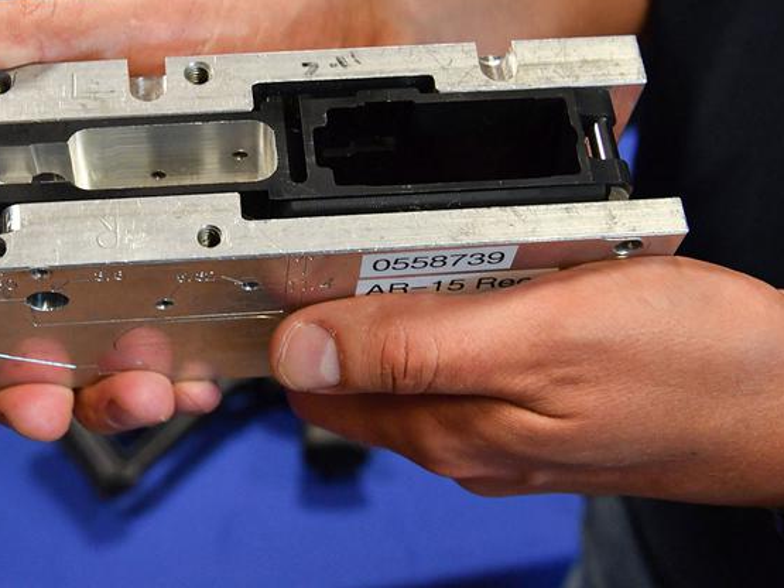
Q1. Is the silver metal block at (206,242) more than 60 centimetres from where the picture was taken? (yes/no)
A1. No

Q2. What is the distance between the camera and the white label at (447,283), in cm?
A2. 31 centimetres

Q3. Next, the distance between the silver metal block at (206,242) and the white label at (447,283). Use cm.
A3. 6 centimetres

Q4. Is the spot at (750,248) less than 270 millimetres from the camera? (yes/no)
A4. No

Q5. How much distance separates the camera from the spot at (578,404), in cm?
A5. 32 centimetres

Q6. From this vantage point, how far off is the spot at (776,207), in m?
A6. 0.37 metres

